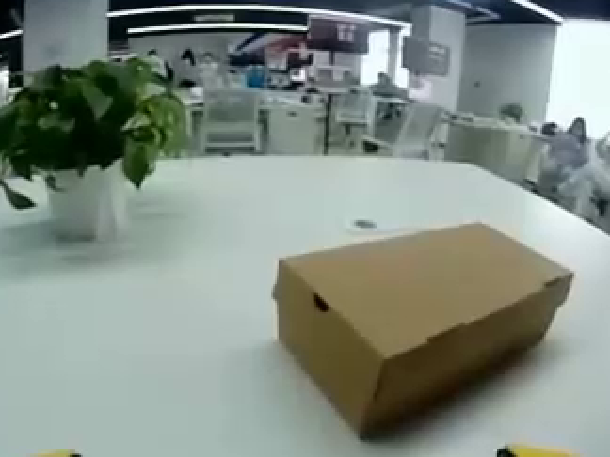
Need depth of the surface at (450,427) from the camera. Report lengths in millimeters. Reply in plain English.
The surface at (450,427) sits 289 mm from the camera.

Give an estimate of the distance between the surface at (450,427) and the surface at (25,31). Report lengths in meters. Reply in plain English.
The surface at (450,427) and the surface at (25,31) sit about 6.200 m from each other.

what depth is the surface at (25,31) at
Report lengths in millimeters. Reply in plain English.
The distance between the lens and the surface at (25,31) is 3997 mm.

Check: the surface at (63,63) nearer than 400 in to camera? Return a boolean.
True

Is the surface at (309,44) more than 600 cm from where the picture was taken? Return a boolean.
False

